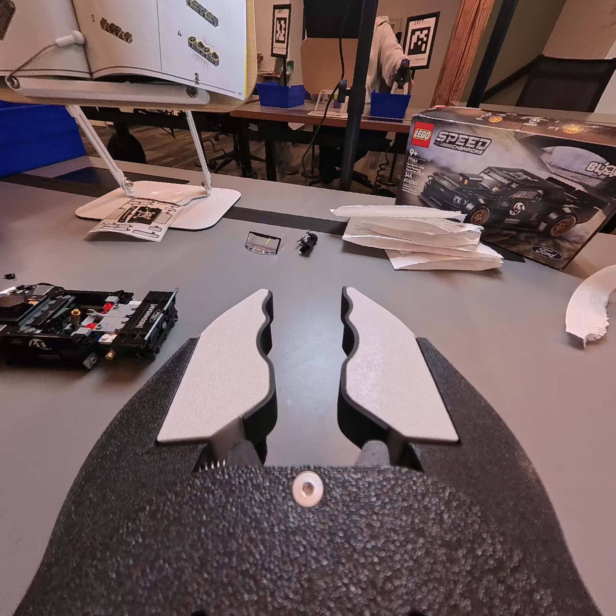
**Which is farther out, the surface at (x=523, y=196) or the pale hoodie at (x=383, y=56)?**
pale hoodie at (x=383, y=56)

**Tell me the distance from the camera to the half-built black Lego car at (x=86, y=320). Give it in metres. Number only.**
0.222

**What's the depth of the blue bin at (x=389, y=105) in this frame? Give it in metres. Number only.**
1.392

